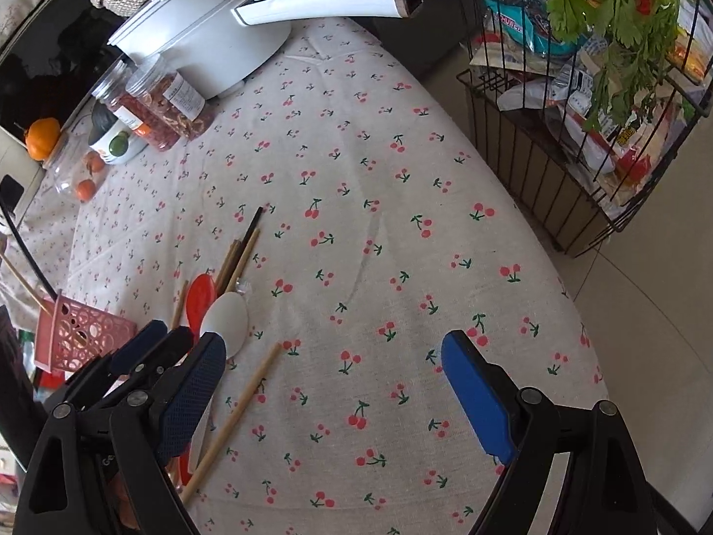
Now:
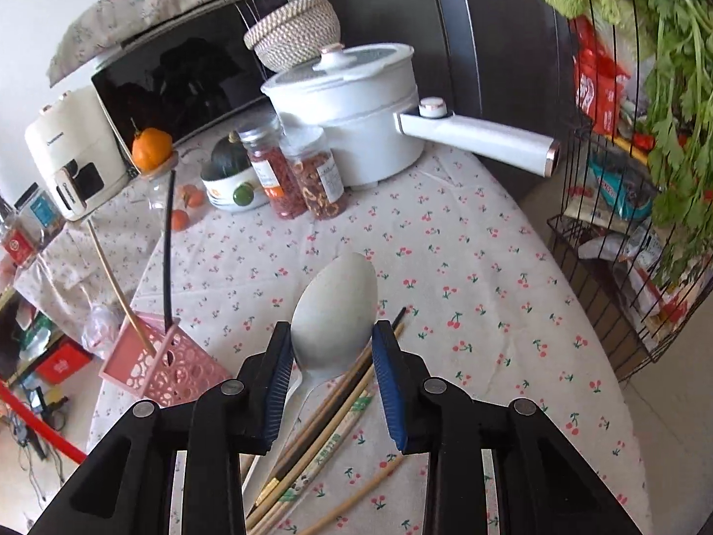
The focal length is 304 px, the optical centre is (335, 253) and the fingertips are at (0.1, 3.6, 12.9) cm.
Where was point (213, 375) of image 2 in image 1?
[115, 330]
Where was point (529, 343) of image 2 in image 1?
[406, 222]
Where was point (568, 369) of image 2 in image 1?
[464, 251]
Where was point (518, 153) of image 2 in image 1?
[358, 1]
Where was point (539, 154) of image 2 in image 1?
out of view
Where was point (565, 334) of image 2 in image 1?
[457, 203]
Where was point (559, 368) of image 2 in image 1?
[451, 251]
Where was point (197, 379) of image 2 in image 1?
[99, 337]
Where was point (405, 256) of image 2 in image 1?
[263, 150]
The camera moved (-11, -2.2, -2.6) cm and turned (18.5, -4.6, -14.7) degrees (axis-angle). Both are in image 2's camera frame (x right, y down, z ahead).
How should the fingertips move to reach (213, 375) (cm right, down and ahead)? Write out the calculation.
Same point in image 1: (115, 330)
Lens distortion: too large to triangulate
Estimated depth ~ 25.7 cm
Right of the camera ~ -11.6 cm
Down from the camera ~ 11.7 cm
Offset = (right, down, depth) - fingertips = (-11.6, 11.7, 25.7) - (0.1, 3.6, 12.9) = (-11.7, 8.1, 12.8) cm
Between the fingers? no
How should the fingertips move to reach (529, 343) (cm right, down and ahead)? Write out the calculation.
Same point in image 1: (406, 222)
Lens distortion: too large to triangulate
Estimated depth ~ 21.7 cm
Right of the camera ~ 17.0 cm
Down from the camera ~ 7.9 cm
Offset = (right, down, depth) - fingertips = (17.0, 7.9, 21.7) - (0.1, 3.6, 12.9) = (16.9, 4.3, 8.8) cm
Between the fingers? no
